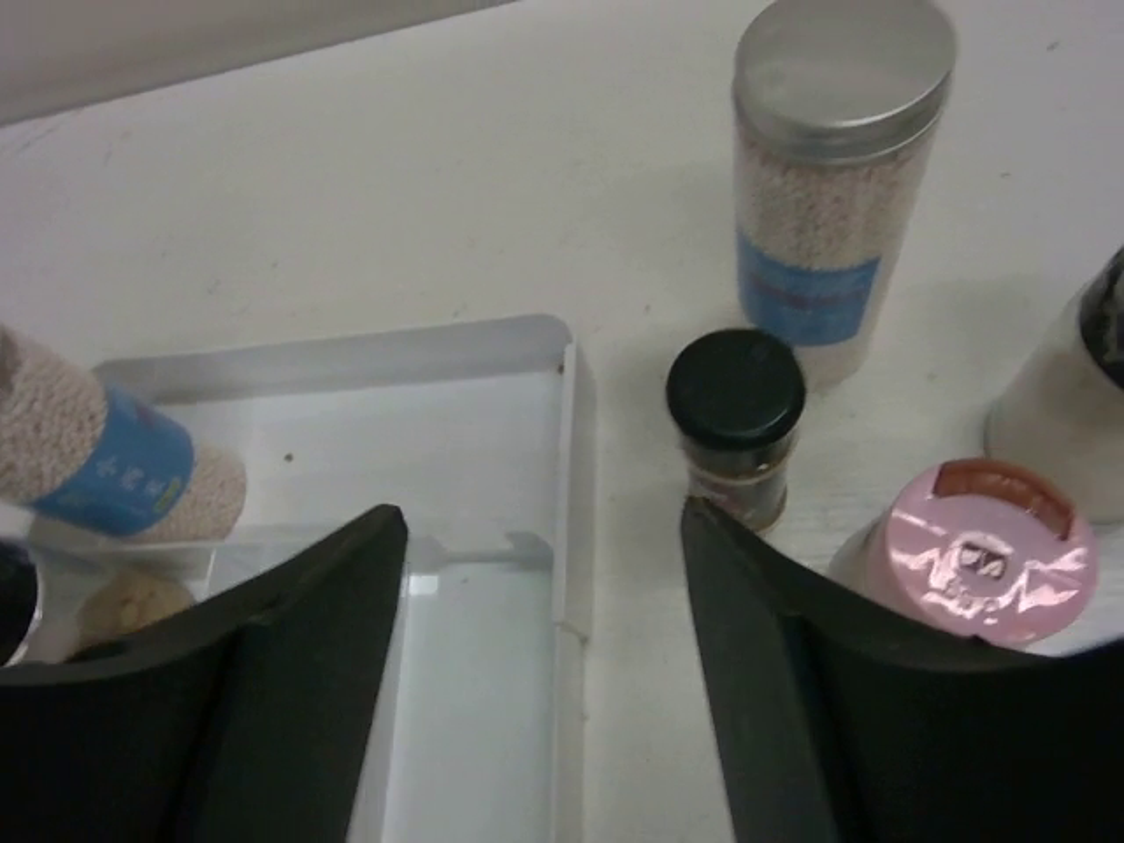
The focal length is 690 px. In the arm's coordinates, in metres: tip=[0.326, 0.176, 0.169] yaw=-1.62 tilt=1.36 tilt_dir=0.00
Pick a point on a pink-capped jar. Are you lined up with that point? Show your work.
Pink-capped jar: at (980, 552)
Going straight down, the gripper lands at: (648, 643)
Offset right in the image ≈ 0.097 m
Offset up in the image ≈ -0.003 m
Image right, in the arm's axes = (cos(yaw), sin(yaw)) = (cos(-1.62), sin(-1.62)) = (-0.049, -0.999)
Image up, in the arm's axes = (-sin(yaw), cos(yaw)) = (0.999, -0.049)
Move = offset right · image right + offset up · image up = 0.097 · (-0.049, -0.999) + (-0.003) · (0.999, -0.049) = (-0.008, -0.097) m
New position = tip + move = (0.326, 0.176) + (-0.008, -0.097) = (0.318, 0.079) m
Distance to move = √((-0.008)² + (-0.097)²) = 0.097 m
Lined up (within 0.02 m)? 0.097 ≥ 0.02, so no
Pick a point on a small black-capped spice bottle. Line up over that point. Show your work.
Small black-capped spice bottle: at (734, 381)
Going straight down, the gripper lands at: (648, 643)
Offset right in the image ≈ 0.045 m
Offset up in the image ≈ 0.053 m
Image right, in the arm's axes = (cos(yaw), sin(yaw)) = (cos(-1.62), sin(-1.62)) = (-0.049, -0.999)
Image up, in the arm's axes = (-sin(yaw), cos(yaw)) = (0.999, -0.049)
Move = offset right · image right + offset up · image up = 0.045 · (-0.049, -0.999) + 0.053 · (0.999, -0.049) = (0.051, -0.048) m
New position = tip + move = (0.326, 0.176) + (0.051, -0.048) = (0.377, 0.128) m
Distance to move = √(0.051² + (-0.048)²) = 0.070 m
Lined up to begin with (within 0.02 m)? 0.070 ≥ 0.02, so no
